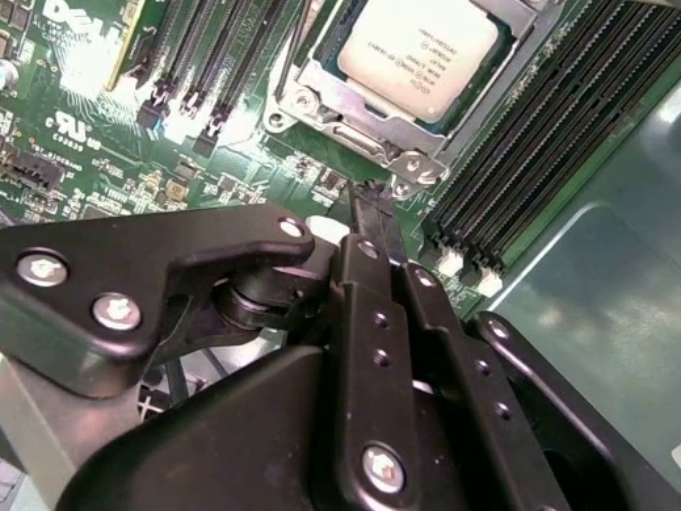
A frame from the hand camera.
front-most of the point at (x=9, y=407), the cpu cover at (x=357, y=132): the point at (x=9, y=407)
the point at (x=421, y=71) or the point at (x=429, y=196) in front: the point at (x=421, y=71)
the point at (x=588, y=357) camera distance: 7.0 in
